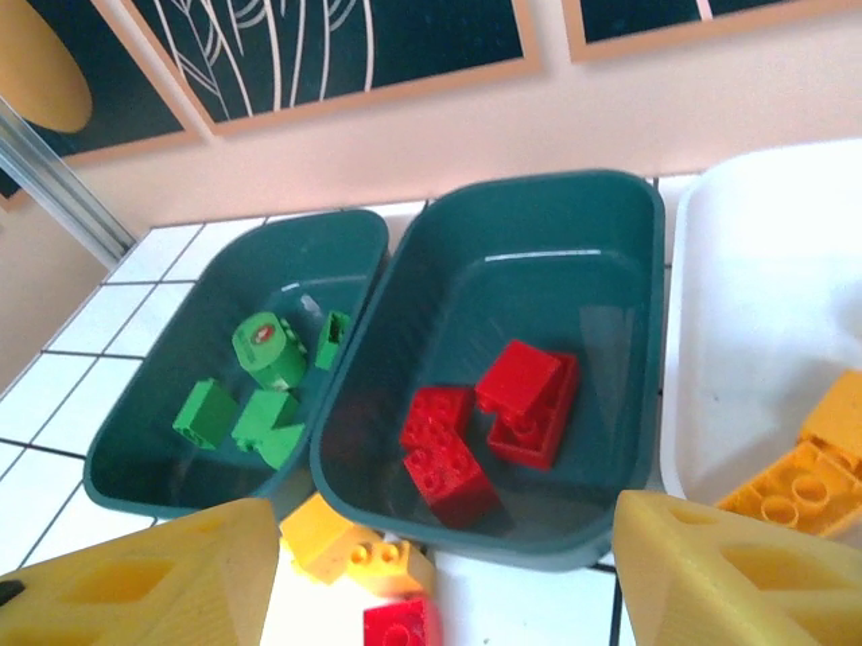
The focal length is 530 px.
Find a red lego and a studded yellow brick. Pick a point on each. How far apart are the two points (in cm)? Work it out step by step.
Red lego: pixel (411, 622), depth ≈ 24.3 cm
Studded yellow brick: pixel (833, 423), depth ≈ 22.2 cm
Gap in the image plane ≈ 20.3 cm
Depth gap = 24.3 - 22.2 = 2.1 cm
Straight-line distance = √(gap in the image plane² + depth gap²) = √(20.3² + 2.1²) = 20.4 cm
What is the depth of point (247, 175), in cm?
55.3
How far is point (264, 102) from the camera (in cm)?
47.2
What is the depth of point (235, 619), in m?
0.076
